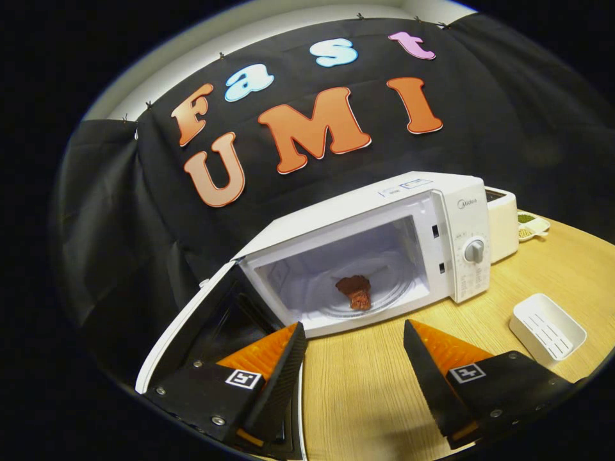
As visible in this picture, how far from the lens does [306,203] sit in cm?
75.5

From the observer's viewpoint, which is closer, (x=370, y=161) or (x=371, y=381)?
(x=371, y=381)

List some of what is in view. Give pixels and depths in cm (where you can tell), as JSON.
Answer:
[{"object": "microwave door", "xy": [189, 333]}, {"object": "desk", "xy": [355, 397]}, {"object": "white slotted tray", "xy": [548, 330]}, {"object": "white appliance", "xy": [503, 224], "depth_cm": 28.4}, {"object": "glass turntable", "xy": [381, 288]}, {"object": "food", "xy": [355, 291], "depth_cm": 38.6}]

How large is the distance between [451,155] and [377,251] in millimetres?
531

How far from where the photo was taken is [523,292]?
0.658 ft

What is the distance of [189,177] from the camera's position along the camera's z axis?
0.795 m

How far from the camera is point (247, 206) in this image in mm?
794

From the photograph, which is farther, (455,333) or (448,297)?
(448,297)

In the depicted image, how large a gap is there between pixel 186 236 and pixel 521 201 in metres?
1.586

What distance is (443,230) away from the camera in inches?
9.78

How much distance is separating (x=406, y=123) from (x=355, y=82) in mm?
267

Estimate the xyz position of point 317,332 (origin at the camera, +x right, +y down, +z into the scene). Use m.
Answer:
(0.010, 0.216, 0.346)

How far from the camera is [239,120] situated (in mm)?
686

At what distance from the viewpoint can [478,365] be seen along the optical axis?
0.048 m

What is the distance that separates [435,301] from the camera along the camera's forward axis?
0.305 m

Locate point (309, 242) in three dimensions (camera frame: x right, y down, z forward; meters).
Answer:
(0.003, 0.019, 0.277)

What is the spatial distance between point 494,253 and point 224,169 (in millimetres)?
913
